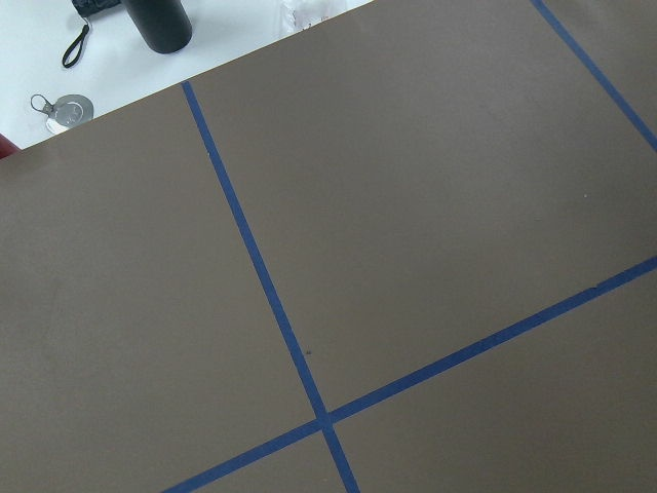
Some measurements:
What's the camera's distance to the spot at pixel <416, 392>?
0.417 m

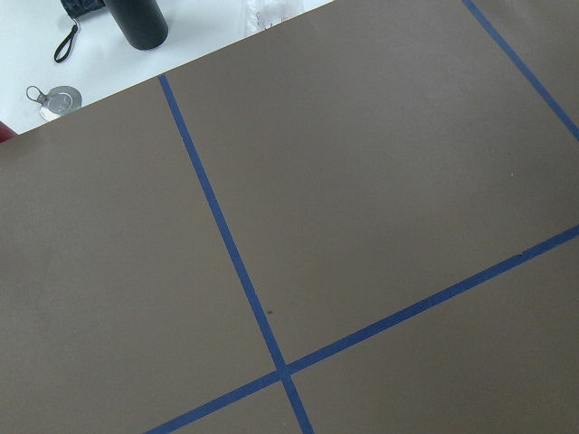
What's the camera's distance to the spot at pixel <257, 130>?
0.513 m

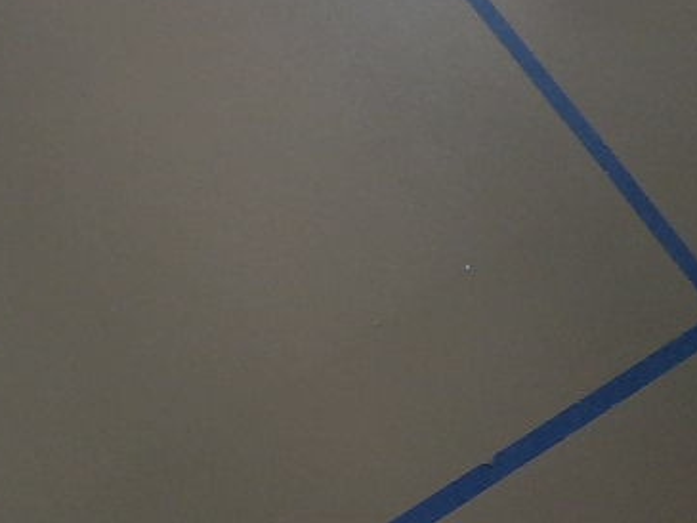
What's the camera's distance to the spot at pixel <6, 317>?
0.405 m

